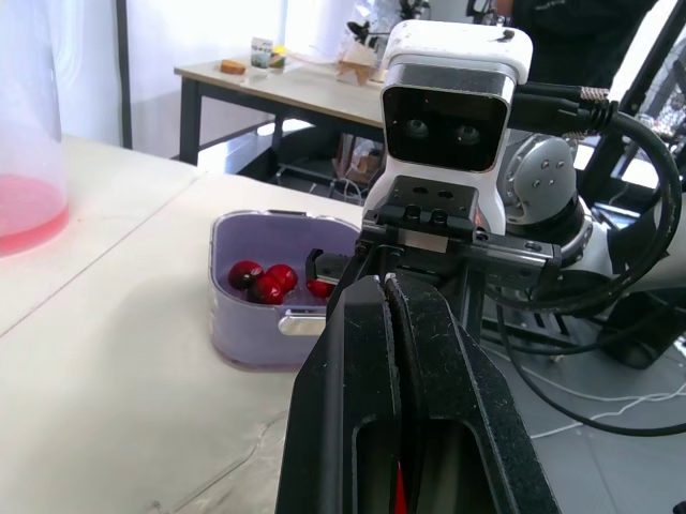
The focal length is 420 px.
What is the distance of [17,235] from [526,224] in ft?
1.477

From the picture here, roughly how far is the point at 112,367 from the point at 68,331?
5.8 cm

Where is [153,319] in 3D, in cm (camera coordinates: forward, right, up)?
(36.0, -16.6, -5.2)

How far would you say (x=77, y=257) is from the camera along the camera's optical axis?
416 millimetres

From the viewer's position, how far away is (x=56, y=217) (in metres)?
0.438

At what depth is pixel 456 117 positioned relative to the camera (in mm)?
132

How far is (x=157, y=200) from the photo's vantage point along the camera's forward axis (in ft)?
1.783

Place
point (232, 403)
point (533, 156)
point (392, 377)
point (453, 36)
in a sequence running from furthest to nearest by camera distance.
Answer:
1. point (232, 403)
2. point (533, 156)
3. point (453, 36)
4. point (392, 377)

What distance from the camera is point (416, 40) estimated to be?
129mm

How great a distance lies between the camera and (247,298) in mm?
382

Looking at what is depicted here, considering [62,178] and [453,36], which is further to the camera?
[62,178]

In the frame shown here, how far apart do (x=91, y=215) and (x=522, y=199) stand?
1.528 ft

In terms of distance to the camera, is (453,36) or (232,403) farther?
(232,403)

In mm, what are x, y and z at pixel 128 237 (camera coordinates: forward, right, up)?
(463, -242, 24)

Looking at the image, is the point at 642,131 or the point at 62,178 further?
the point at 62,178

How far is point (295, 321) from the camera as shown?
292 millimetres

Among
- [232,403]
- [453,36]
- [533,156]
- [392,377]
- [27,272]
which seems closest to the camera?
[392,377]

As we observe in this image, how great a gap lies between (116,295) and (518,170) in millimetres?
347

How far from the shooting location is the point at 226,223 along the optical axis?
37.6cm

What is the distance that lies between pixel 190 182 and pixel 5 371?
1.223 ft

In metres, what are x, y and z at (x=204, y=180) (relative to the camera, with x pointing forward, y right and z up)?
(0.630, -0.214, 0.117)

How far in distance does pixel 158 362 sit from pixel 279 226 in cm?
16.1

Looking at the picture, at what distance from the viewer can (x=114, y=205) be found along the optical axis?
0.516 meters
